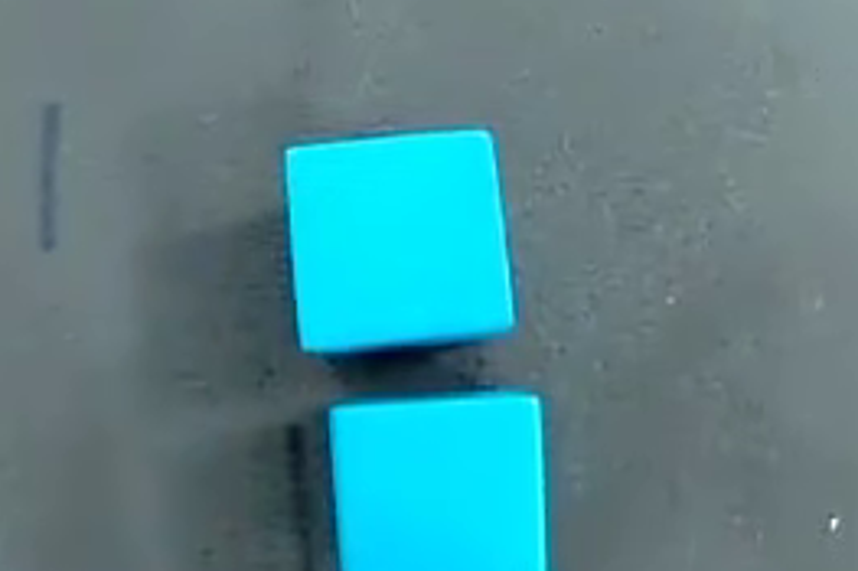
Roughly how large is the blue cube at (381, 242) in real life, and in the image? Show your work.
Real span ≈ 3.0 cm
Opposite edges: (293, 252), (503, 230)
Apparent span = √((503 - 293)² + (252 - 230)²) = 211 px
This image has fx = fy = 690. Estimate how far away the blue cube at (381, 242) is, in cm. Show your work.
Distance = focal length × real span / apparent span = 690 × 3.0 / 211 = 9.8 cm
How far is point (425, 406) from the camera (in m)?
0.095
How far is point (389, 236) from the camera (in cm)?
9.4
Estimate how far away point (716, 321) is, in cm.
12.7
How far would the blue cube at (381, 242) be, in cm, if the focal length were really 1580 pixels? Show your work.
Distance = focal length × real span / apparent span = 1580 × 3.0 / 211 = 22.5 cm
